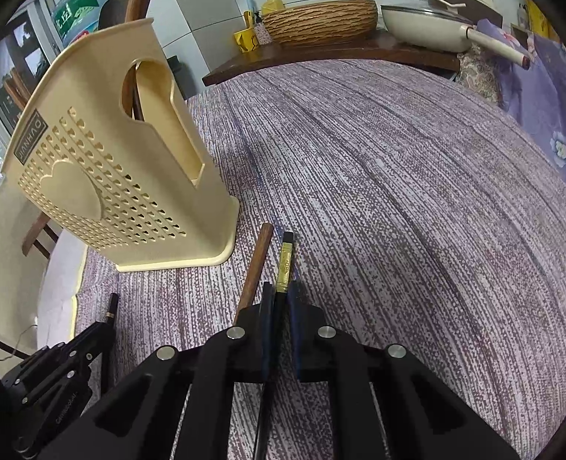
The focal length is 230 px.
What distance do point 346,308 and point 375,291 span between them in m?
0.019

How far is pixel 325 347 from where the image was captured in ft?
0.228

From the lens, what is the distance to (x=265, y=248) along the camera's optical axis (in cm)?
14.8

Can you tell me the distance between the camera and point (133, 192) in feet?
0.310

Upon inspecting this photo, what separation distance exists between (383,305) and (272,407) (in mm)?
81

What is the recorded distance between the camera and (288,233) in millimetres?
148

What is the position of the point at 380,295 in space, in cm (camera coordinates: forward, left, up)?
(11.4, -5.4, -3.6)

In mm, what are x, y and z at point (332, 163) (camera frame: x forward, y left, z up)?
(181, -41, 55)

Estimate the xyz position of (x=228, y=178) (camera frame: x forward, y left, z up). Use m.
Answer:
(0.206, 0.051, 0.049)

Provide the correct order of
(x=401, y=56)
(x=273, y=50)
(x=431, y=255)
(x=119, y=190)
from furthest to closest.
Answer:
(x=273, y=50)
(x=401, y=56)
(x=431, y=255)
(x=119, y=190)

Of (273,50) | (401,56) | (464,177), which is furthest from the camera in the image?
(273,50)

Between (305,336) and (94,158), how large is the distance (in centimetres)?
11.5

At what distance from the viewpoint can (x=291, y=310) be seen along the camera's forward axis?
9.1 cm

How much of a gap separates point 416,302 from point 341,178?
0.105m

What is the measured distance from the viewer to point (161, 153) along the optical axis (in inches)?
3.57

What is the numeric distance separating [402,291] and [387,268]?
0.017 metres

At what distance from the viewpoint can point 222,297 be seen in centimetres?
13.8

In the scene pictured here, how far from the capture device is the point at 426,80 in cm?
25.2

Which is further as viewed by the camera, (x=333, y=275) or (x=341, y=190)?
(x=341, y=190)

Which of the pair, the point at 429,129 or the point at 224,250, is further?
the point at 429,129

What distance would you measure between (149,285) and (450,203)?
240 mm

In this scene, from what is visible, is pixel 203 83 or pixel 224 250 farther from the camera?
pixel 203 83

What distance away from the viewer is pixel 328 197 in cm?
16.3
